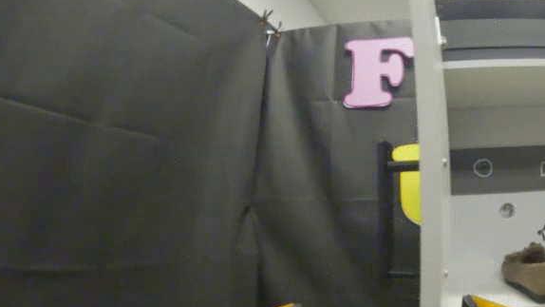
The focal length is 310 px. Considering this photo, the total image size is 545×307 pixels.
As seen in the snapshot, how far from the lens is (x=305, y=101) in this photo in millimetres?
1269

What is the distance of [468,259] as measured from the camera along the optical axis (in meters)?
0.58

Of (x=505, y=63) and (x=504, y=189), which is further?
(x=504, y=189)

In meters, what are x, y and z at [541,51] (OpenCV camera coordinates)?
(0.628, -0.299, 0.484)

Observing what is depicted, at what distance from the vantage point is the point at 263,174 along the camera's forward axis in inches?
50.16

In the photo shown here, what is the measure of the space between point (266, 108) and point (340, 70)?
37.0 centimetres

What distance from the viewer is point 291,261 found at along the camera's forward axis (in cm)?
115.7

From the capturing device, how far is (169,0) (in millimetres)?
910

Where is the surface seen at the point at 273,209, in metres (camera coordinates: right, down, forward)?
(-0.001, 0.256, 1.226)

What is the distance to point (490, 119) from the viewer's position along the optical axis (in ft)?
1.96

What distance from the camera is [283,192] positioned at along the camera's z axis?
4.011 ft

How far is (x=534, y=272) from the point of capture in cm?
32.2

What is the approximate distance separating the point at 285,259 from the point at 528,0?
4.057 ft

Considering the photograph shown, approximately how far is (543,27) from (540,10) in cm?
6.5

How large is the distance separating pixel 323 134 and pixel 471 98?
2.236ft

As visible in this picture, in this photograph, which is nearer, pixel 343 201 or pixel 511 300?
pixel 511 300

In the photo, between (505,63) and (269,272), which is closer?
(505,63)

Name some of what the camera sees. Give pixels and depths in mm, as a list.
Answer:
- shoe cabinet [543, 83]: 409 mm
